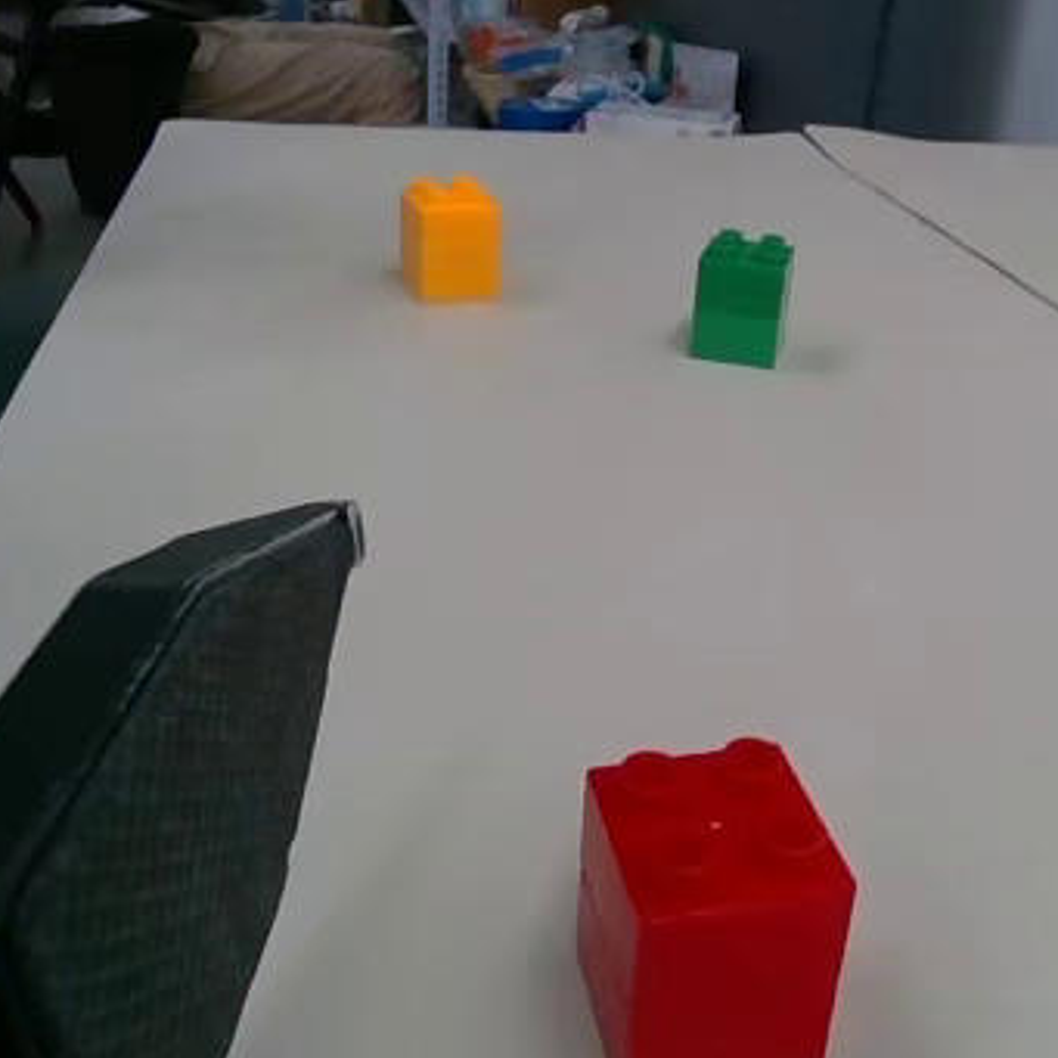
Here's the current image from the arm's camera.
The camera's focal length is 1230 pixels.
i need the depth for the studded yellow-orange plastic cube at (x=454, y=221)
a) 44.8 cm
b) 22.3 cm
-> a)
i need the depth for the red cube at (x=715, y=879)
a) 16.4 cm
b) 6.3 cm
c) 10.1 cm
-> a)
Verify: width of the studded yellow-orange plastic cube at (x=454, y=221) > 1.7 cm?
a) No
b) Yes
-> b)
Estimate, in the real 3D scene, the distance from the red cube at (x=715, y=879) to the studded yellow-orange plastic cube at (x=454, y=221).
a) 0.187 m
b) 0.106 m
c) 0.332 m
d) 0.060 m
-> c)
